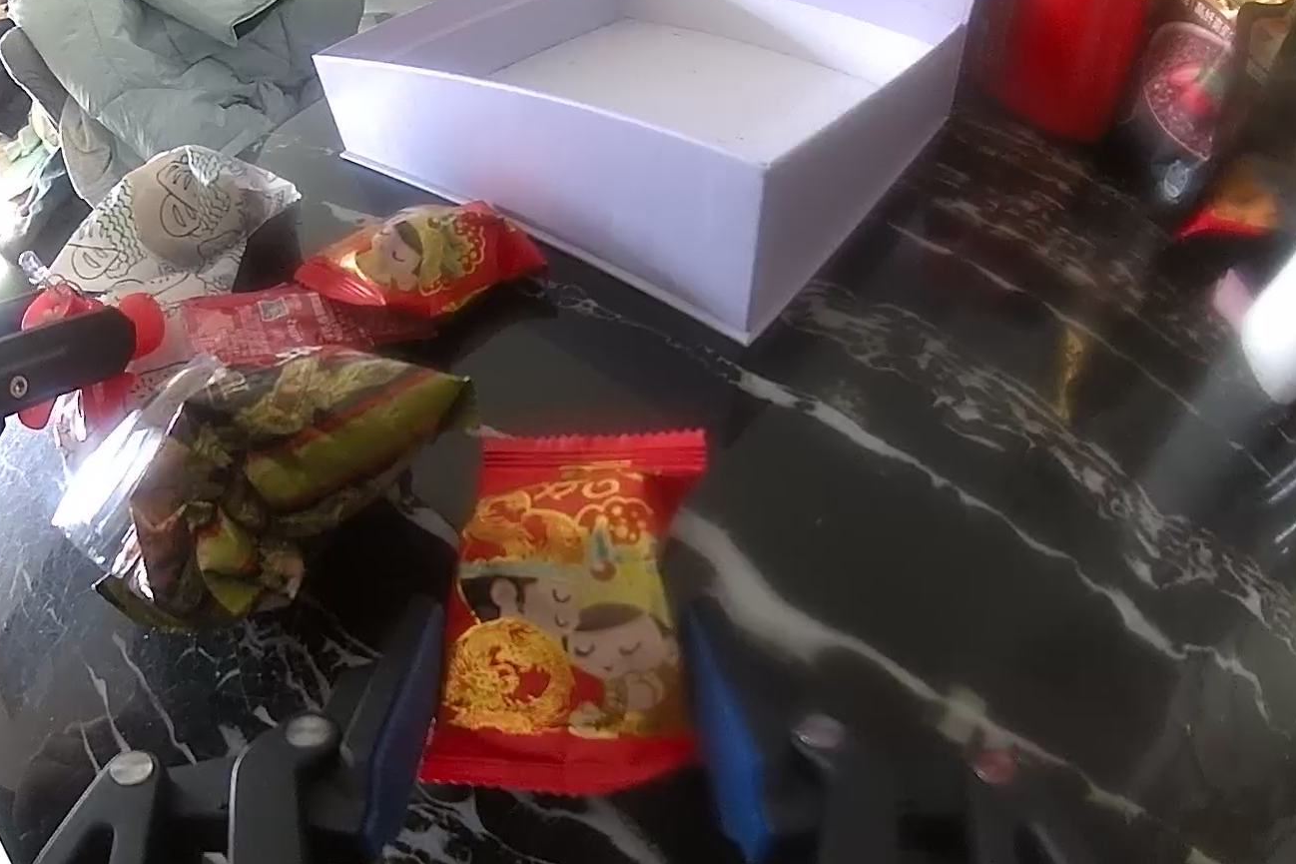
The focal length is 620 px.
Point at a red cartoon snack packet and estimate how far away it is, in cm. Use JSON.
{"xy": [563, 666], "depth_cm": 10.4}
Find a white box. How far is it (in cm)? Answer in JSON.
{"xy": [696, 102], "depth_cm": 25.0}
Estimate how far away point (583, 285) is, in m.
0.192
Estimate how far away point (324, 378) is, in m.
0.108
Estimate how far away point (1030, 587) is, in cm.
11.9
